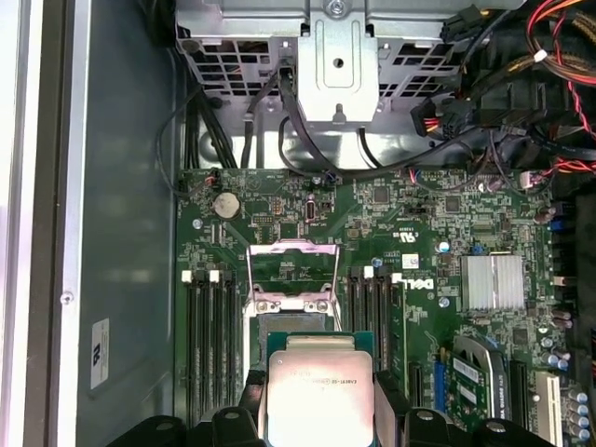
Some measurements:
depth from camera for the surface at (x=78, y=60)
5.7 in
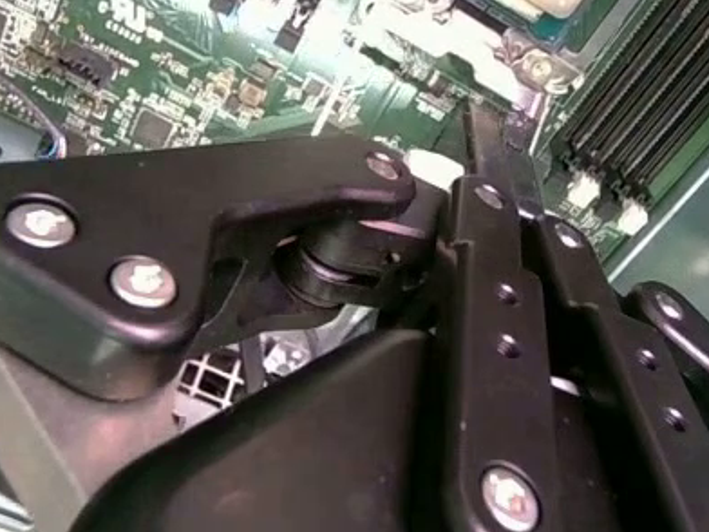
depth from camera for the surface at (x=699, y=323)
4.5 in
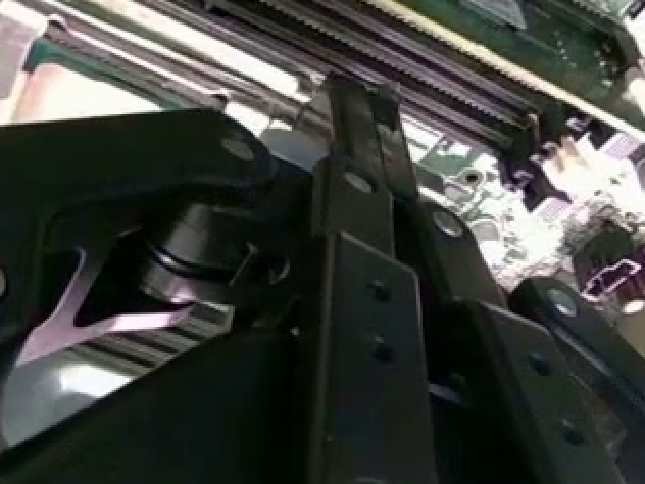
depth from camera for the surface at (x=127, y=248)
4.3 in
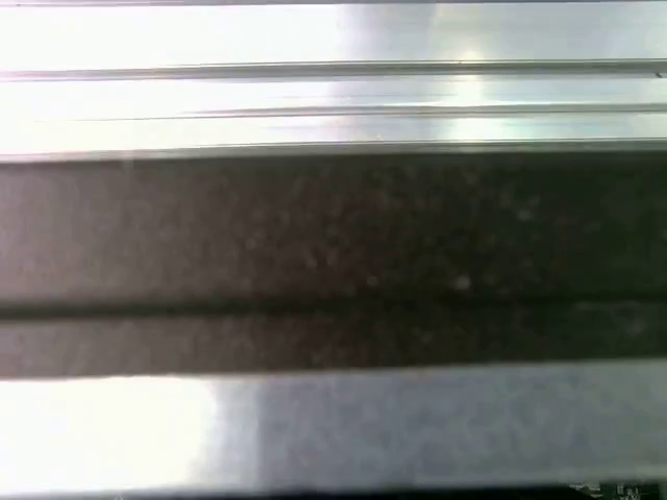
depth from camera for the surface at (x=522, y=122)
7.6 in
